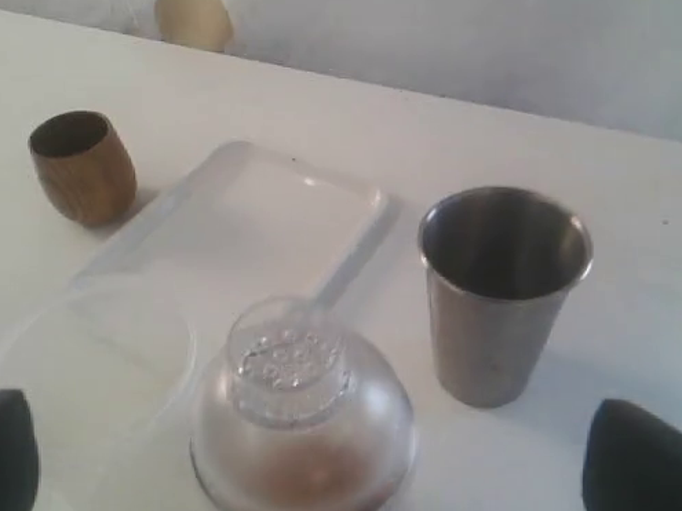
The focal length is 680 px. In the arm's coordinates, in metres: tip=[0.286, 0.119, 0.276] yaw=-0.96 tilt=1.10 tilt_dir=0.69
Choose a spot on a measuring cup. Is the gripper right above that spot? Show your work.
Measuring cup: at (489, 327)
Going straight down, the gripper lands: below the image
Offset right in the image ≈ 0.074 m
Offset up in the image ≈ 0.163 m
Image right, in the arm's axes = (cos(yaw), sin(yaw)) = (cos(-0.96), sin(-0.96)) = (0.574, -0.819)
Image up, in the arm's axes = (-sin(yaw), cos(yaw)) = (0.819, 0.574)
Move = offset right × image right + offset up × image up = 0.074 × (0.574, -0.819) + 0.163 × (0.819, 0.574) = (0.176, 0.033) m
New position = tip + move = (0.286, 0.119) + (0.176, 0.033) = (0.462, 0.152) m
Distance to move = √(0.176² + 0.033²) = 0.179 m
Lined up (within 0.02 m)? 0.179 ≥ 0.02, so no
